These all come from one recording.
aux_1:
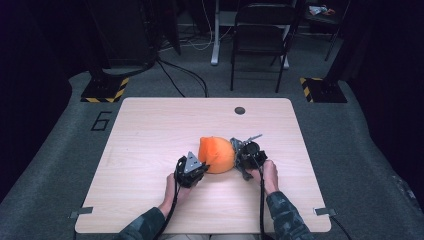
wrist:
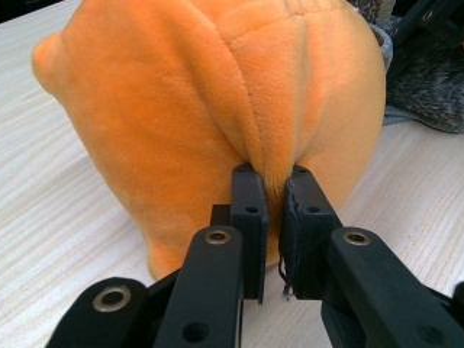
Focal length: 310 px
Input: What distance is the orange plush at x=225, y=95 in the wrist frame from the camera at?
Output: 8.9 cm
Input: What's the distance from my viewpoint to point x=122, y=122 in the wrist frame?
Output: 10.2 cm
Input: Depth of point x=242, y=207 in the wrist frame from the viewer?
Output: 7.9 cm
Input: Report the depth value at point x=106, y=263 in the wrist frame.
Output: 15.0 cm
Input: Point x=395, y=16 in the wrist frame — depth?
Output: 17.5 cm
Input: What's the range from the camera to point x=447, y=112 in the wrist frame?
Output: 17.6 cm
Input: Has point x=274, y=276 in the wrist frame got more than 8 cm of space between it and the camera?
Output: Yep
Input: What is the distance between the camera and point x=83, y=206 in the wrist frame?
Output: 17.4 cm
